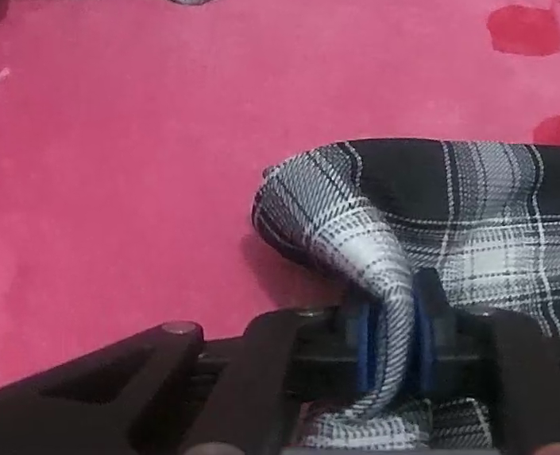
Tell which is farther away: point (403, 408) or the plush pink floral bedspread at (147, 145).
the plush pink floral bedspread at (147, 145)

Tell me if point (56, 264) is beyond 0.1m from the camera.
yes

